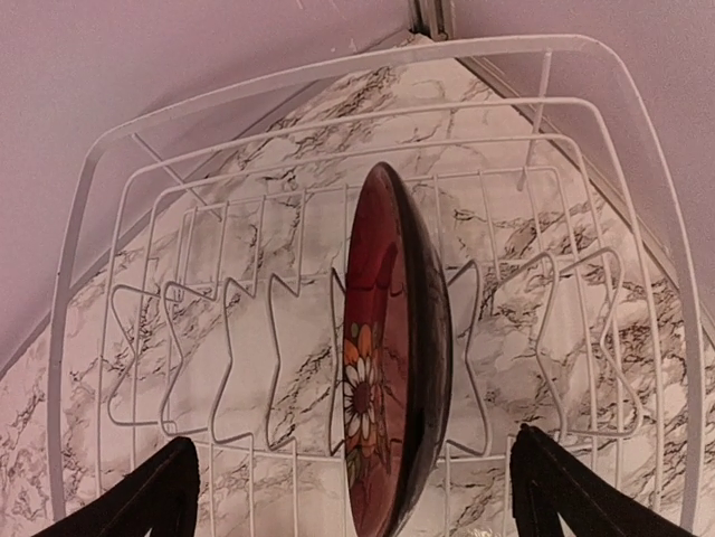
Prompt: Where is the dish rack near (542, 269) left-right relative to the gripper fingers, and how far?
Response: right: 12.4 cm

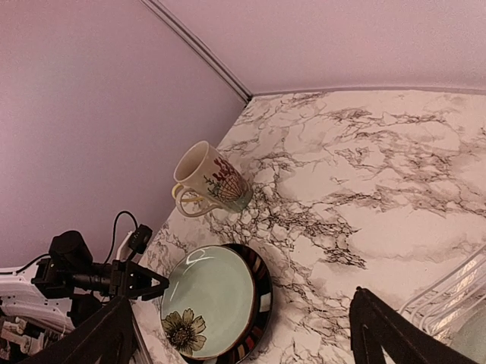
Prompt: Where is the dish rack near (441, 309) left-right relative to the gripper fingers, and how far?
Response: right: 21.8 cm

